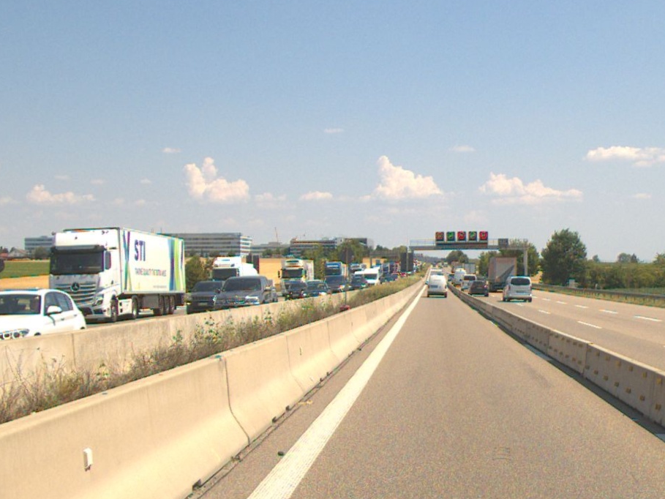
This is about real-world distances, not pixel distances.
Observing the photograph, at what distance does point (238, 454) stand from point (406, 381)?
8.17 m

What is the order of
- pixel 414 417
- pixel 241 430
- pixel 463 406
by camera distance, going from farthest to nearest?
pixel 463 406 > pixel 414 417 > pixel 241 430

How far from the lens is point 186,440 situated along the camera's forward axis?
29.5ft

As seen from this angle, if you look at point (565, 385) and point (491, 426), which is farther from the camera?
point (565, 385)

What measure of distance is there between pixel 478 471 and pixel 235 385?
114 inches

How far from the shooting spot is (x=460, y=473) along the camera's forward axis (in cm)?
947

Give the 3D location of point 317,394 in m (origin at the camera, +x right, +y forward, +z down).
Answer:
(-0.20, 16.05, 1.88)

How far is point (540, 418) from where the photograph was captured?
13366mm

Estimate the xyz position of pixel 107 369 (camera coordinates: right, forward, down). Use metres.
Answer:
(-3.25, 17.59, 1.67)

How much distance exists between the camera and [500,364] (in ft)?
72.8

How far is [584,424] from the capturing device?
12843 millimetres

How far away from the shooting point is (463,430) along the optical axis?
12279mm

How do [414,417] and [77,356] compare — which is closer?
[414,417]

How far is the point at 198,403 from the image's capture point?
9.64 m

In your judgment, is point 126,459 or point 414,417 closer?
point 126,459

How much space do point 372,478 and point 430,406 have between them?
5.32m

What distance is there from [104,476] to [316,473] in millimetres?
2941

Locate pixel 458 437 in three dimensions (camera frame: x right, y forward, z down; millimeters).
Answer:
(1245, 11633, 1784)

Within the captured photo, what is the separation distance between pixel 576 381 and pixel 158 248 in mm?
45336

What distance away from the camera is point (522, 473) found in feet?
31.3

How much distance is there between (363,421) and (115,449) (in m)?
6.10

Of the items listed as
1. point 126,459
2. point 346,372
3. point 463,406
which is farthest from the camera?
point 346,372

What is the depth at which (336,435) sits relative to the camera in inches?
468
